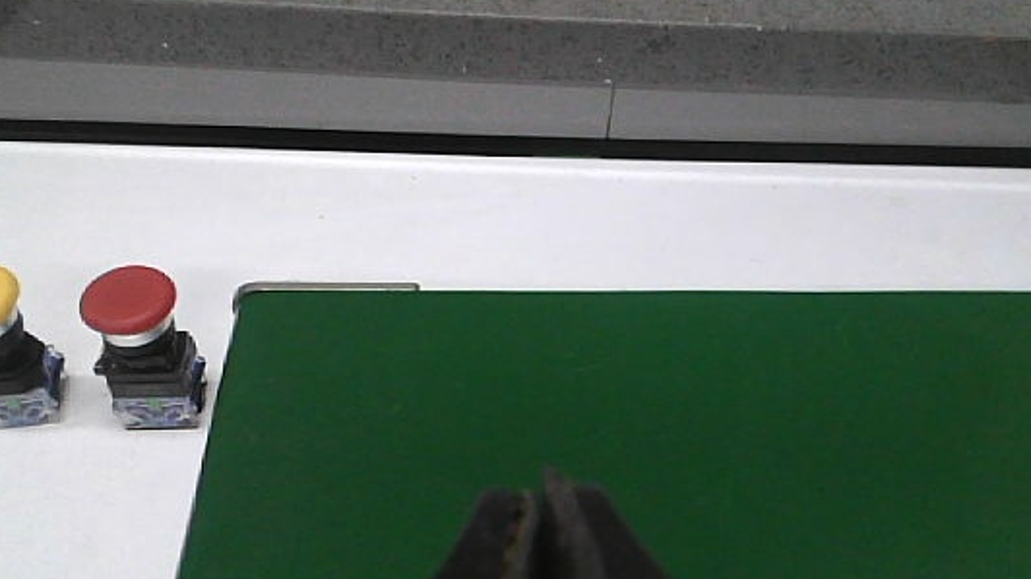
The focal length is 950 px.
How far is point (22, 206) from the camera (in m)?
0.54
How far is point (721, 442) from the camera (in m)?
0.37
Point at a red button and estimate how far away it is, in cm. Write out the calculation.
Location: (130, 299)
Opposite edges: (82, 300), (175, 300)
Span in the image = 175 − 82 = 93 px
True span ≈ 3.7 cm
Distance = focal length × true span ÷ span in the image = 950 × 3.7 ÷ 93 = 37.8 cm
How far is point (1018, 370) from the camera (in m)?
0.41
